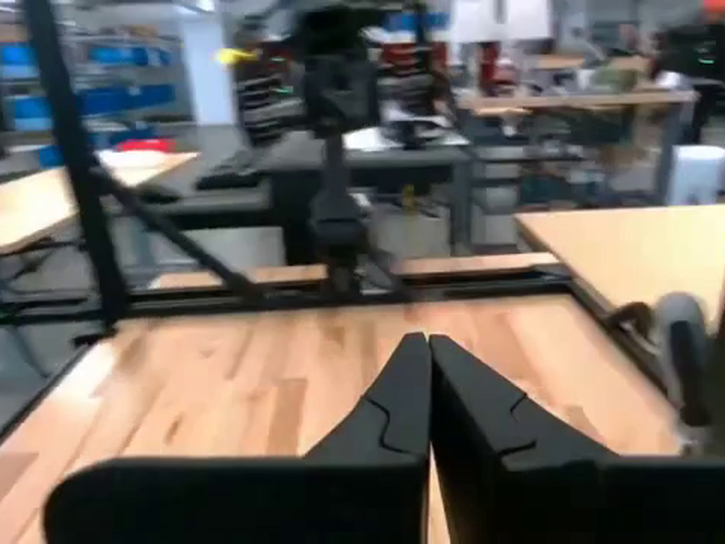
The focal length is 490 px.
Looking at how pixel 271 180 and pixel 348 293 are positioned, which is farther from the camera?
pixel 271 180

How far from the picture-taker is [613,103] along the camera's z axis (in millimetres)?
2524

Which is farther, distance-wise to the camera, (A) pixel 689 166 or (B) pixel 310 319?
(A) pixel 689 166

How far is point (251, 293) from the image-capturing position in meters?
0.79

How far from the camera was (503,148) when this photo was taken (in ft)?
9.07

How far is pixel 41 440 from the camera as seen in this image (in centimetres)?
52.9

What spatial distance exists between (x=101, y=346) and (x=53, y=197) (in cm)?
173.3

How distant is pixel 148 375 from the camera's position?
631 millimetres

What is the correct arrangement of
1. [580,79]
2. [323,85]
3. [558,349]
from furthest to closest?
[580,79]
[558,349]
[323,85]

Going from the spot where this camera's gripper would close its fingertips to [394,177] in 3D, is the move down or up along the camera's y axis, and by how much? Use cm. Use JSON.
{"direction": "up", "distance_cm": 22.0}

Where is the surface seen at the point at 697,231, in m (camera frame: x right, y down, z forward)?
(0.727, -0.087, 1.021)

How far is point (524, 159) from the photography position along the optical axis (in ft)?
9.27

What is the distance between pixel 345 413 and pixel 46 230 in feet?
5.24

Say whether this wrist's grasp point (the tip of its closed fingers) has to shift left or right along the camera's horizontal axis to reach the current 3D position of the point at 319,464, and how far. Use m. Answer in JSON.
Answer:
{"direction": "left", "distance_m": 0.019}

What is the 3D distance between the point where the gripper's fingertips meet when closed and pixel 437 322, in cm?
61.5

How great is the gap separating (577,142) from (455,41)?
0.95 metres

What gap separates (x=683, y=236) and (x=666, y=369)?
883 millimetres

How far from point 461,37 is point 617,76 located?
0.91 m

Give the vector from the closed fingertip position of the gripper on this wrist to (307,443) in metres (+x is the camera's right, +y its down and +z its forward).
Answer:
(-0.071, 0.155, 0.389)

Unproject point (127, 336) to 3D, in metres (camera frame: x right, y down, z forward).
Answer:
(-0.345, 0.095, 0.731)

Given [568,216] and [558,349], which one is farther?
[568,216]

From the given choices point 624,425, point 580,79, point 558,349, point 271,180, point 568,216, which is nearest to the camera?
point 624,425

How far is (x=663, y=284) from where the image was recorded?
795mm

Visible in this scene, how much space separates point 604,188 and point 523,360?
9.023 ft

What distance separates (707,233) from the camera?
1007 mm

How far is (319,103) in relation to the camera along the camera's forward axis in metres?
0.43

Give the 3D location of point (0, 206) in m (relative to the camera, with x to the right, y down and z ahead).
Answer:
(-1.411, -0.256, 1.956)
